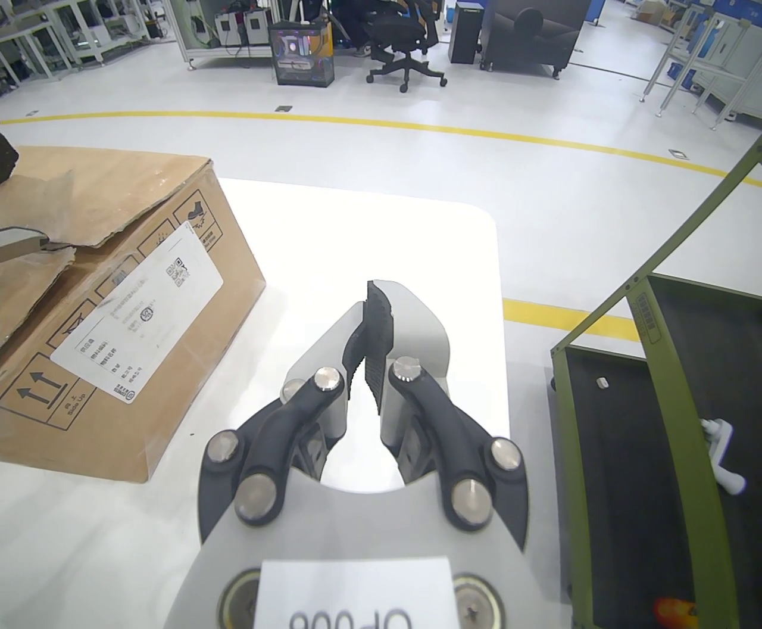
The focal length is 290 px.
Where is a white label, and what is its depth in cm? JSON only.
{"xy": [136, 310], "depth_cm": 20.0}
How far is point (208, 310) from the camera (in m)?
0.271
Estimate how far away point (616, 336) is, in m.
0.979
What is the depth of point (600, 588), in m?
0.504
